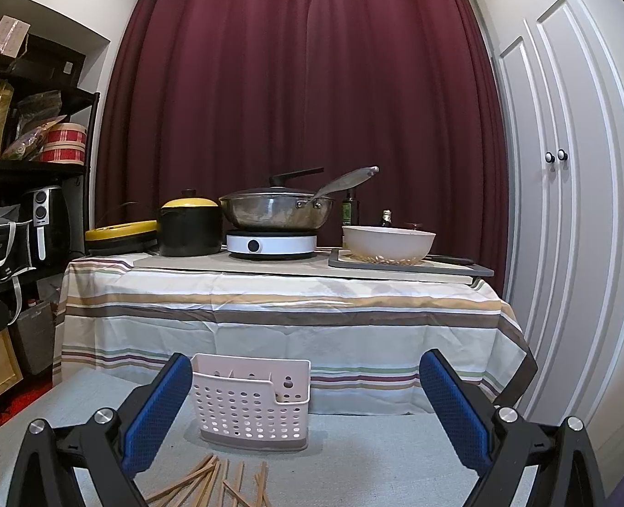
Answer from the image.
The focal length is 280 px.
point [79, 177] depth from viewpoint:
85.8 cm.
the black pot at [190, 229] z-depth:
74.2 cm.
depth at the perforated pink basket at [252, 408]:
35.1 cm.
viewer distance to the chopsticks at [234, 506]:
23.9 cm.
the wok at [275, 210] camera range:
64.3 cm.
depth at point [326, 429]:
41.8 cm.
